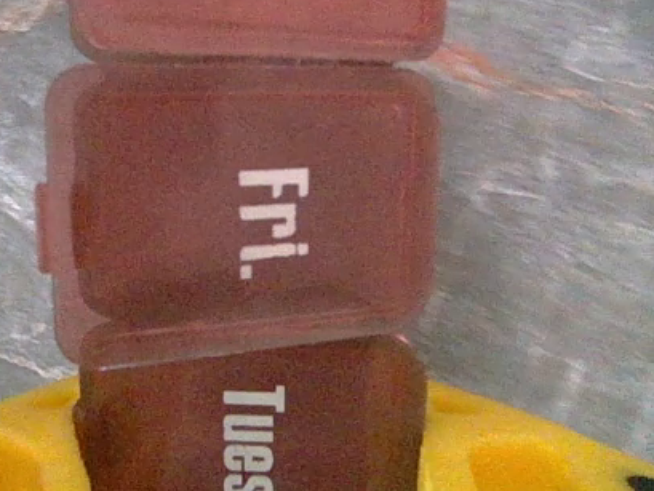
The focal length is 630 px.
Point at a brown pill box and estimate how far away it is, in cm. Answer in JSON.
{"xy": [231, 208], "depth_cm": 6.8}
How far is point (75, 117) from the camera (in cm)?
6.8
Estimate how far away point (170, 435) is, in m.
0.071
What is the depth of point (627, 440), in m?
0.108
